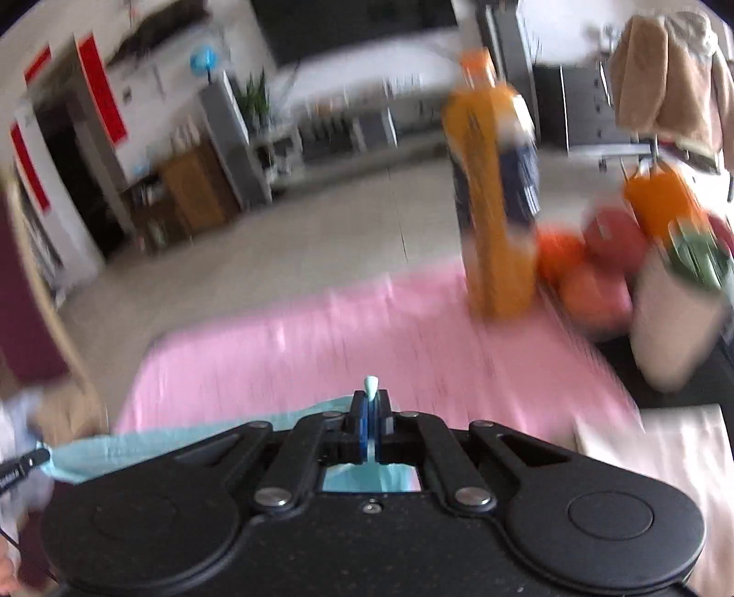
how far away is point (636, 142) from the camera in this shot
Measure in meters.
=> 1.512 m
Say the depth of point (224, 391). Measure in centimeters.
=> 41.7 cm
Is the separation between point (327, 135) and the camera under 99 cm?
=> No
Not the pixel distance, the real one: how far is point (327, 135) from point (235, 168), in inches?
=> 24.9 in
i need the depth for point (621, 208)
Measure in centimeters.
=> 28.9 cm
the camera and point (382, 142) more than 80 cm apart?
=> Yes
